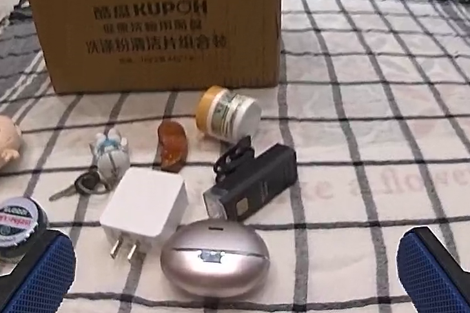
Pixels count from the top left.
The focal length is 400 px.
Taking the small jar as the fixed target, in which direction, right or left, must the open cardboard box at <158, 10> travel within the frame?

right

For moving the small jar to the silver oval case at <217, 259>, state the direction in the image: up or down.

down

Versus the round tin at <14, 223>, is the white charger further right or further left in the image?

right

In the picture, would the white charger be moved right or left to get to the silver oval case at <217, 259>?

right

